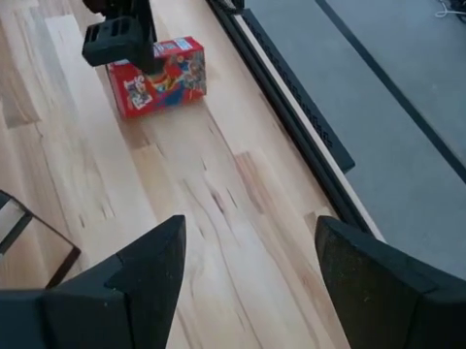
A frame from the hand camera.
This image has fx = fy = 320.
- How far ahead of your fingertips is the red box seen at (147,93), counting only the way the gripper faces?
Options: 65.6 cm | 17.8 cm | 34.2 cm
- 34.2 cm
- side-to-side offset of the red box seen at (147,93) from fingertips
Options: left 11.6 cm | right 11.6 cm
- left 11.6 cm
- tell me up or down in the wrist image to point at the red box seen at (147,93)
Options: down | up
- up
